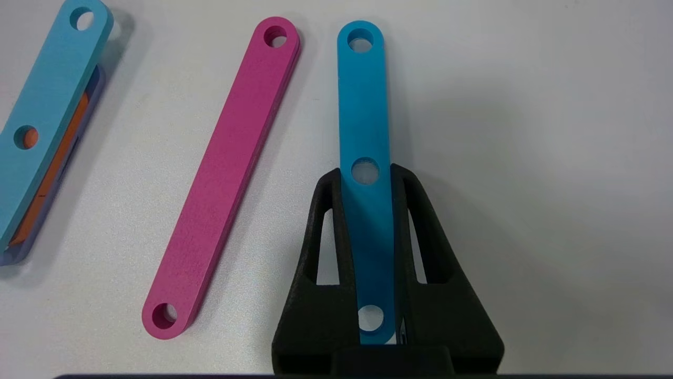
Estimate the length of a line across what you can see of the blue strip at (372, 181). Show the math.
True size ≈ 1.8 cm
Edges: (341, 183), (390, 181)
Size in the image = sqrt((390 - 341)^2 + (183 - 181)^2) = 49 px
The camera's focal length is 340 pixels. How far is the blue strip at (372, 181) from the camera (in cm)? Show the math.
Depth = focal length * true size / size in the image = 340 * 1.8 / 49 = 12.5 cm
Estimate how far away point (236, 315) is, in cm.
12.9
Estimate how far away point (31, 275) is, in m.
0.134
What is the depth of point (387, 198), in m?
0.122
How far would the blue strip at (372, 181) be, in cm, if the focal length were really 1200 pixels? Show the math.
Depth = focal length * true size / size in the image = 1200 * 1.8 / 49 = 44.1 cm
